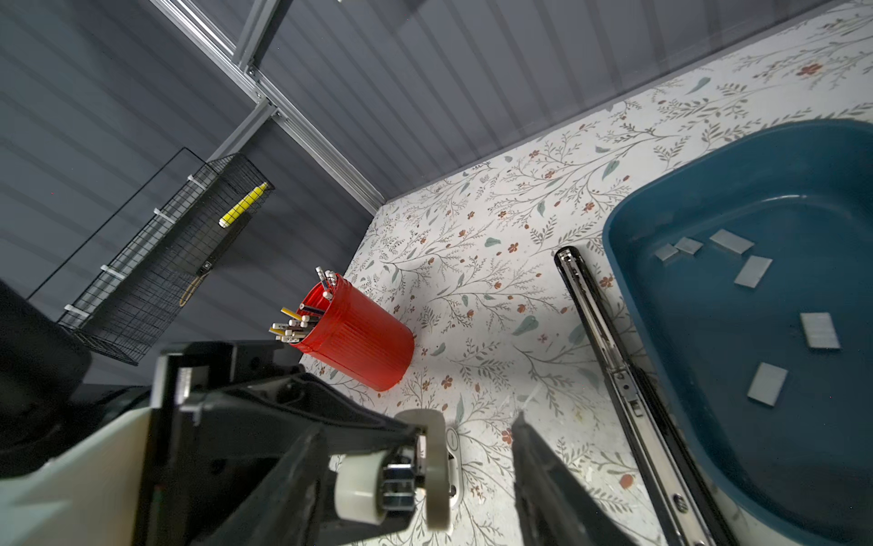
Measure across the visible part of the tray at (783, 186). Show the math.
Real size ≈ 24.5 cm
Edges: (738, 140), (738, 503)
Size in pixels = 503 − 140 = 363 px
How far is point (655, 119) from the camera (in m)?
0.397
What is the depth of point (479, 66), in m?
0.546
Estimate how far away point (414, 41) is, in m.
0.550
